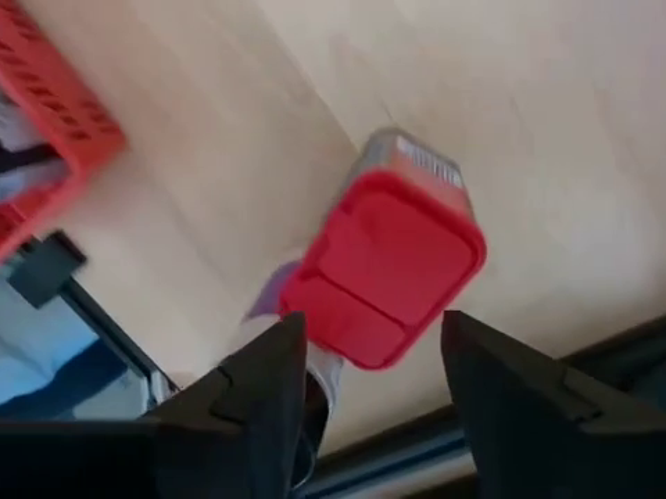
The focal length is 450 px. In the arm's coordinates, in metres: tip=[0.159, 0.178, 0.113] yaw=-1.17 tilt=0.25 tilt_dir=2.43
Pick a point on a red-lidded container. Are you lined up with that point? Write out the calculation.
Red-lidded container: pixel (390, 264)
Where the gripper would land: (388, 262)
Error right in the image ≈ 0.001 m
Error up in the image ≈ 0.000 m
Image right, in the arm's axes = (cos(yaw), sin(yaw)) = (cos(-1.17), sin(-1.17)) = (0.390, -0.921)
Image up, in the arm's axes = (-sin(yaw), cos(yaw)) = (0.921, 0.390)
Move = error right * image right + error up * image up = 0.001 * (0.390, -0.921) + 0.000 * (0.921, 0.390) = (0.000, -0.001) m
Target = tip + move = (0.159, 0.178) + (0.000, -0.001) = (0.159, 0.177) m
Distance to move = sqrt(0.000^2 + (-0.001)^2) = 0.001 m
Lined up (within 0.02 m)? 0.001 < 0.02, so yes
